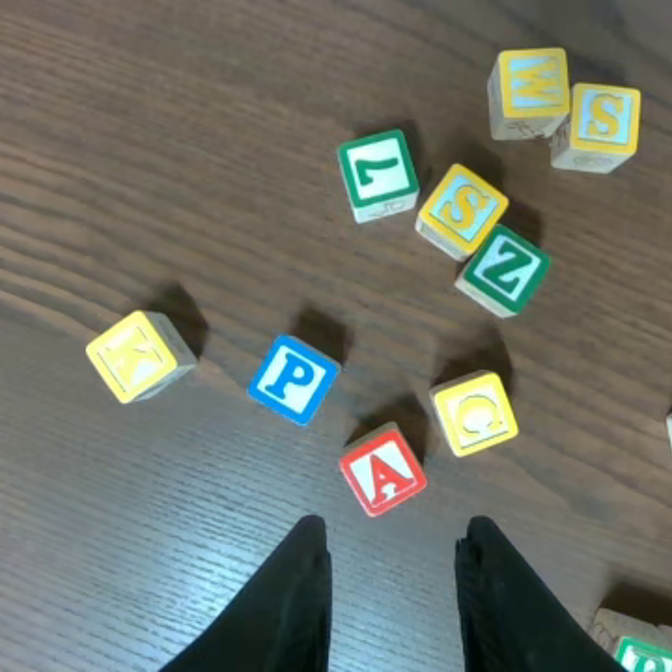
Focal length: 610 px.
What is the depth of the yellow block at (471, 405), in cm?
26.8
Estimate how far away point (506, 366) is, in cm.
29.5
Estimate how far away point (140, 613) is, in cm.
29.0
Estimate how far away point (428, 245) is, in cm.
29.6
